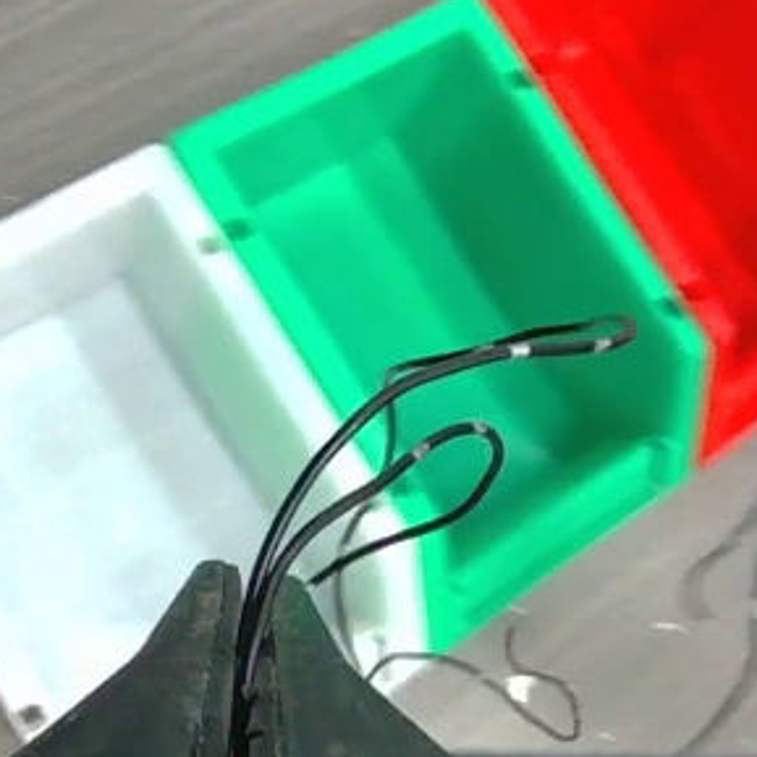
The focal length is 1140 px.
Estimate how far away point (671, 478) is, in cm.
39.6
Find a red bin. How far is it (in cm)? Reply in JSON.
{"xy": [755, 150], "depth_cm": 44.8}
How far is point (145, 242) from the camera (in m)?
0.362
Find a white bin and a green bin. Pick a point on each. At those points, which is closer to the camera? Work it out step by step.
White bin: at (61, 383), depth ≈ 39.3 cm
Green bin: at (402, 189), depth ≈ 43.4 cm
Compare the depths: 39.3 < 43.4
Answer: white bin
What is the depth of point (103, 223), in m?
0.336
